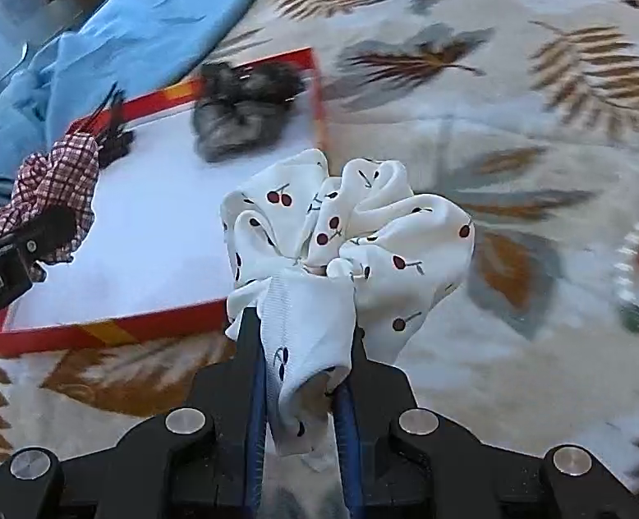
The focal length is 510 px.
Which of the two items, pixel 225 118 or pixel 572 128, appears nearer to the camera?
pixel 572 128

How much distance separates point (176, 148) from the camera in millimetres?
413

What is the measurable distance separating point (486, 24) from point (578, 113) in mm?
158

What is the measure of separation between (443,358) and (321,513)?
9.3 cm

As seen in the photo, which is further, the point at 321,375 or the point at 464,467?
the point at 321,375

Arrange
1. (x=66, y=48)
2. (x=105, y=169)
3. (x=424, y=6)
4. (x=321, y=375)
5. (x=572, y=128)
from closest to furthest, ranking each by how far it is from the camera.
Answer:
(x=321, y=375) → (x=572, y=128) → (x=105, y=169) → (x=424, y=6) → (x=66, y=48)

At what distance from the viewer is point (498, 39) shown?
15.29 inches

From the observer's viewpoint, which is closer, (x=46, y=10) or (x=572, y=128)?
(x=572, y=128)

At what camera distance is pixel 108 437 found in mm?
258

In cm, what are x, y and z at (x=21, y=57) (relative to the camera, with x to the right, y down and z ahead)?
(-70.6, -45.9, 97.2)

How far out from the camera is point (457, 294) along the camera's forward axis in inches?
10.18

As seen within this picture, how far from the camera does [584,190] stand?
0.27 meters

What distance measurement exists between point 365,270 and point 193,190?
28.0cm

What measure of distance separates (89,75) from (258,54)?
23.6cm

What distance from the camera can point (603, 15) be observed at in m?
0.37

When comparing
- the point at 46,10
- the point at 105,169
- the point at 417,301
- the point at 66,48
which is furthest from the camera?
the point at 46,10

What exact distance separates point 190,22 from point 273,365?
0.64 metres

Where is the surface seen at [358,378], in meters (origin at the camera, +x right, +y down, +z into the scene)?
(0.007, 0.022, 0.093)

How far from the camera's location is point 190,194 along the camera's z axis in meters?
0.37

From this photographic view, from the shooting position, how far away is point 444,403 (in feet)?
0.73

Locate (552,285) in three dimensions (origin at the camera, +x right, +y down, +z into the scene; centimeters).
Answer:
(12.1, 1.6, 24.3)

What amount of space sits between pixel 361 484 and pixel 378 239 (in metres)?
0.06

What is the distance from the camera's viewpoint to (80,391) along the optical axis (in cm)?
28.2
